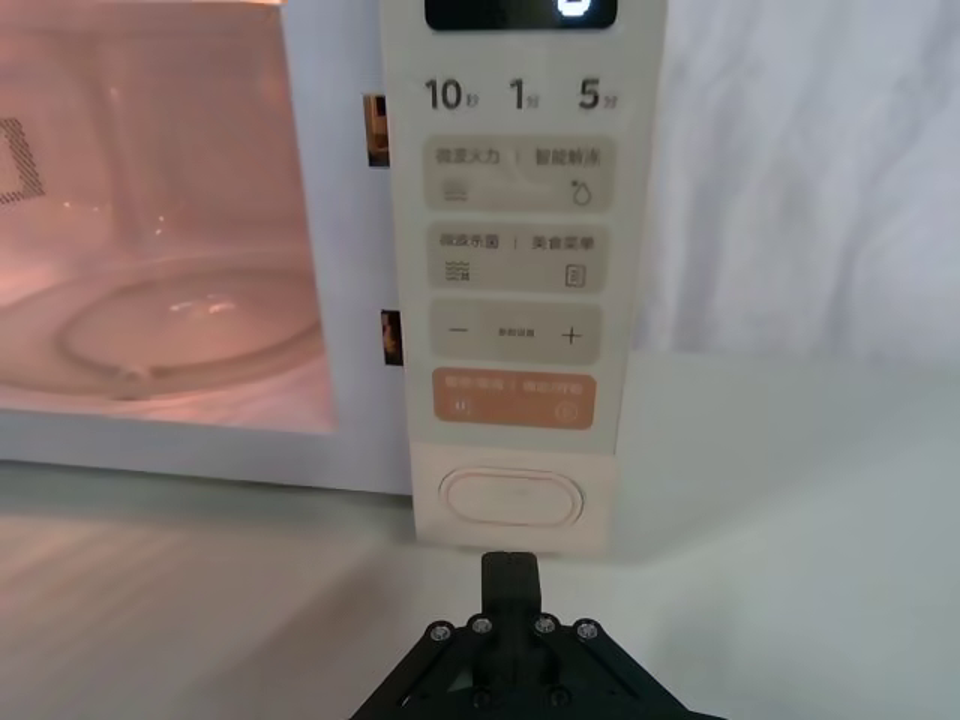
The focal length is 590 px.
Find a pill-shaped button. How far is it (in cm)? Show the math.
Position in the image: (512, 495)
Edges: (439, 493), (582, 501)
Apparent size = √((582 - 439)² + (501 - 493)²) = 143 px
True size ≈ 5.7 cm
Distance = focal length × true size / apparent size = 590 × 5.7 / 143 = 23.5 cm
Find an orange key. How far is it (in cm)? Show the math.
Position in the image: (515, 398)
Edges: (434, 395), (595, 402)
Apparent size = √((595 - 434)² + (402 - 395)²) = 161 px
True size ≈ 5.9 cm
Distance = focal length × true size / apparent size = 590 × 5.9 / 161 = 21.6 cm
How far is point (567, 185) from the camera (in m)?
0.179
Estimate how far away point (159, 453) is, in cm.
28.8
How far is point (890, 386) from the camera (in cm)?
39.9
